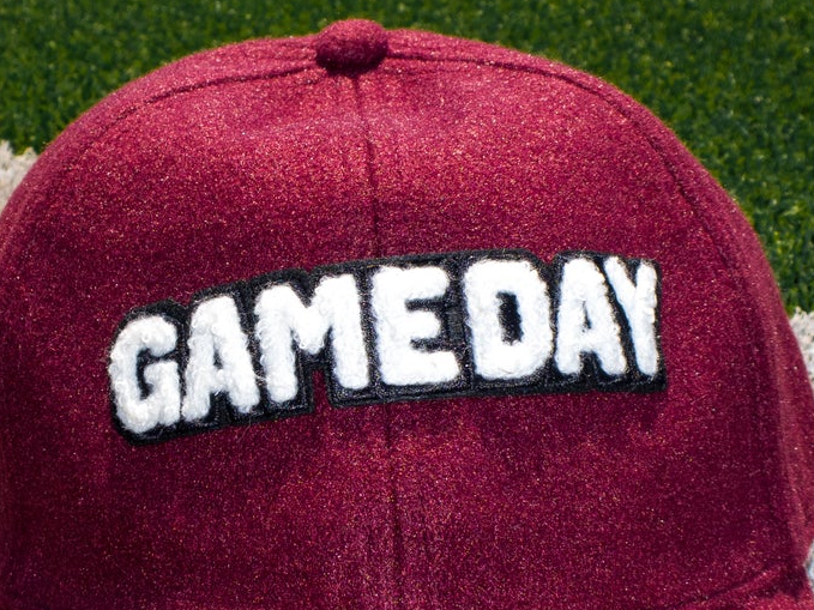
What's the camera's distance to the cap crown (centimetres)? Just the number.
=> 42.3
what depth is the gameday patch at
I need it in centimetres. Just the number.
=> 42.6
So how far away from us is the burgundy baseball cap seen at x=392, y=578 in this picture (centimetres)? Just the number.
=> 42.6
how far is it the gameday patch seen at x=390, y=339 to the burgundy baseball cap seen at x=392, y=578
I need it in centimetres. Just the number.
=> 4.8
